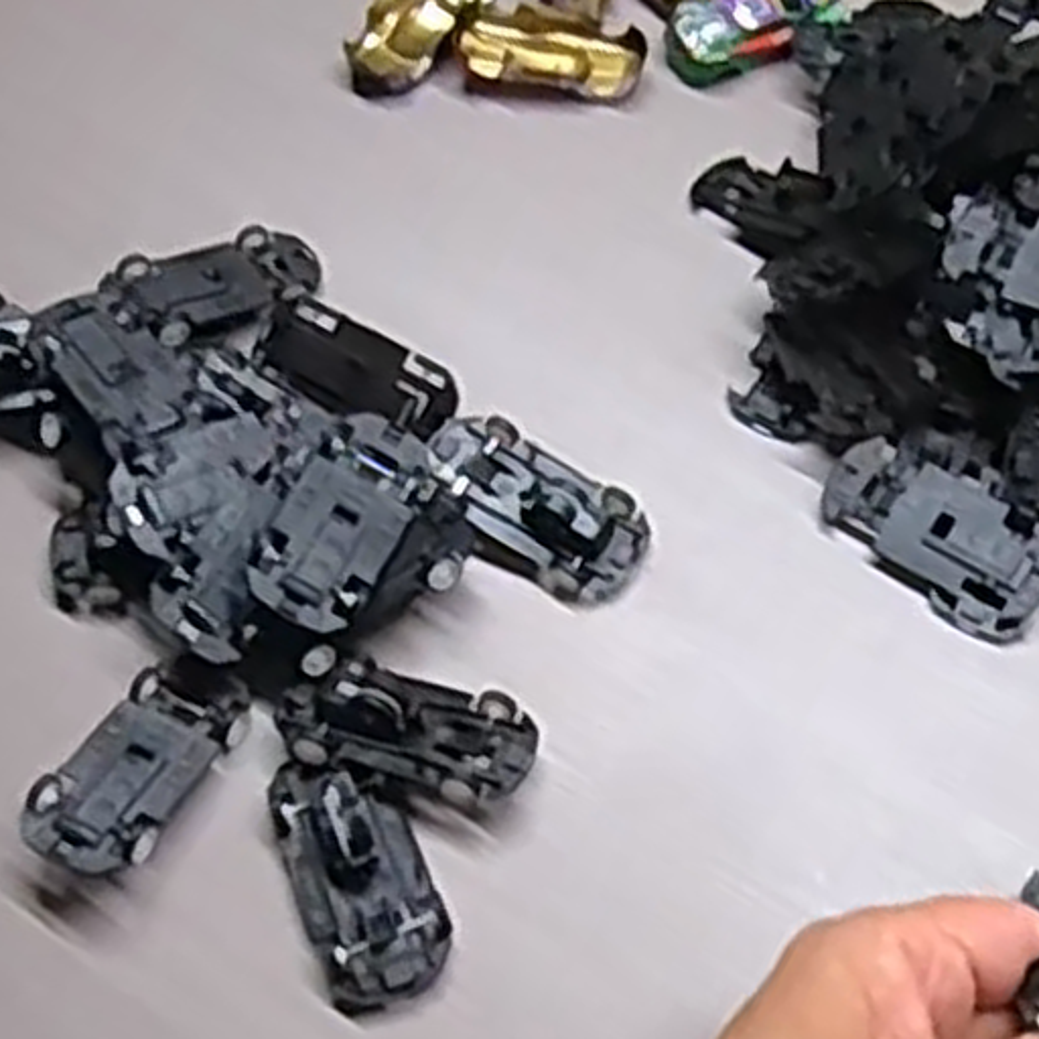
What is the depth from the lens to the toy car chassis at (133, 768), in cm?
38.1
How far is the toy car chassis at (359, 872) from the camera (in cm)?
36.7
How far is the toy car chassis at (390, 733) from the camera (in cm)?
38.5
